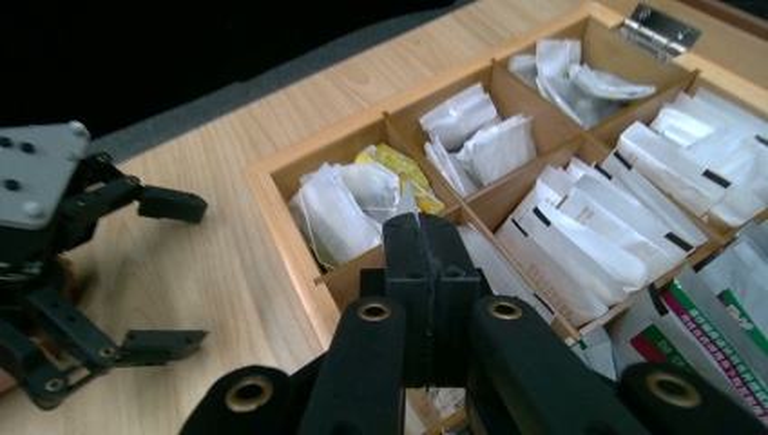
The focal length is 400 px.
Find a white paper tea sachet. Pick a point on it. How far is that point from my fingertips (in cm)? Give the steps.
Where the fingertips would meet: pixel (414, 240), depth ≈ 11.2 cm
White paper tea sachet: pixel (468, 113), depth ≈ 21.7 cm
Forward = object depth − fingertip depth = 21.7 − 11.2 = 10.5 cm
Right of the fingertips ≈ 3.8 cm
Down from the fingertips ≈ -6.4 cm
Distance = √(forward² + right² + down²) = √(10.5² + 3.8² + (-6.4)²) = 12.9 cm
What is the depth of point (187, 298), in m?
0.252
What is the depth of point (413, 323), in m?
0.082
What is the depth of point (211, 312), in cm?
24.3
